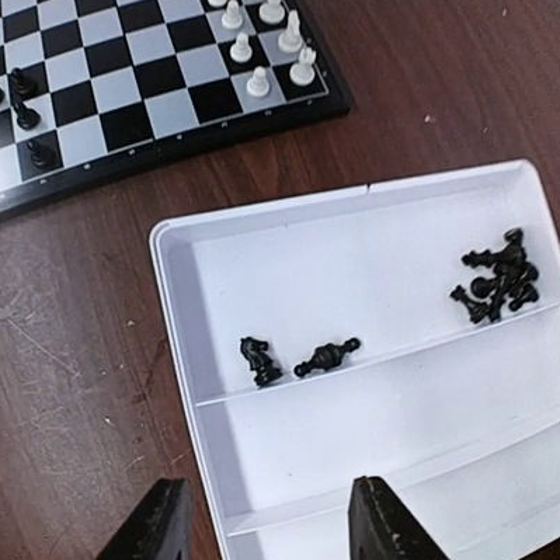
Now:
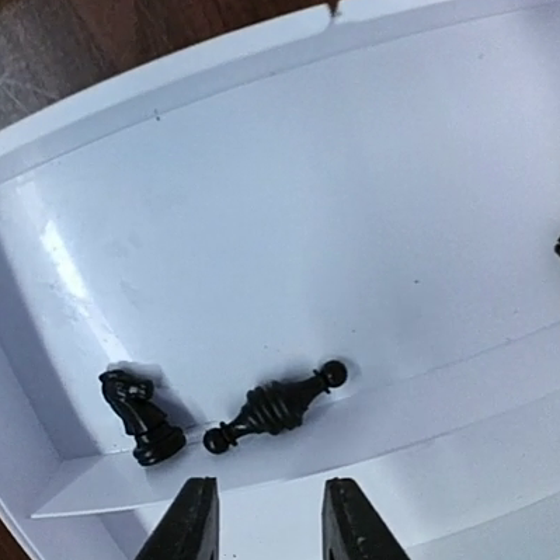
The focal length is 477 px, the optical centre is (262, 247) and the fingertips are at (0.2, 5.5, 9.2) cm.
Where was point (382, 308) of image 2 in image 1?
[374, 316]
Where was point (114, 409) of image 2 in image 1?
[245, 356]
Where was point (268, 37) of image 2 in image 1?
[337, 195]
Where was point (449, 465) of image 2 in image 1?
[412, 389]
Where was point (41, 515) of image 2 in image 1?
[201, 404]
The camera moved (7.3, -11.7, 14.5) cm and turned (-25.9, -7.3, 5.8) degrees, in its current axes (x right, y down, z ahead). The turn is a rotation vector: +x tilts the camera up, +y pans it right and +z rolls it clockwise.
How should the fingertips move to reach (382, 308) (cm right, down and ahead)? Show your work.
Match in image 1: (374, 316)
Lens distortion: small
With the camera's turn undone = (374, 316) rotated by (25.9, 7.3, -5.8) degrees = (444, 77)
Disparity in y = 77 - 308 = -231 px
Pixels from centre = 77 - 247 = -170 px
Depth = (focal length × move down - pixels from centre × move ahead) / disparity = (477 × (-11.7) - (-170) × 14.5) / (-231) = (-5580.9 - (-2465)) / (-231) = -3115.9 / (-231) = 13.5 cm
Right of the camera = (x - centre x) × depth / focal length = (382 - 262) × 13.5 / 477 = 3.4 cm
Down from the camera = (y - centre y) × depth / focal length = (308 - 247) × 13.5 / 477 = 1.7 cm
From the fingertips = (right, down, depth) - fingertips = (3.4, 1.7, 13.5) - (0.2, 5.5, 9.2) = (3.2, -3.8, 4.3) cm
Is that point where the fingertips would close? no
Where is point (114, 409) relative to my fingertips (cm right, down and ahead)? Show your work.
Match in image 1: (245, 356)
Lens distortion: large, but it mostly cancels out here
With the camera's turn undone = (245, 356) rotated by (25.9, 7.3, -5.8) degrees = (307, 135)
Disparity in y = 135 - 409 = -274 px
Pixels from centre = 135 - 247 = -112 px
Depth = (focal length × move down - pixels from centre × move ahead) / disparity = (477 × (-11.7) - (-112) × 14.5) / (-274) = (-5580.9 - (-1624)) / (-274) = -3956.9 / (-274) = 14.4 cm
Right of the camera ≈ -4.8 cm
Down from the camera ≈ 5.3 cm
From the fingertips = (right, down, depth) - fingertips = (-4.8, 5.3, 14.4) - (0.2, 5.5, 9.2) = (-5.0, -0.2, 5.2) cm
Is that point where the fingertips would close? no
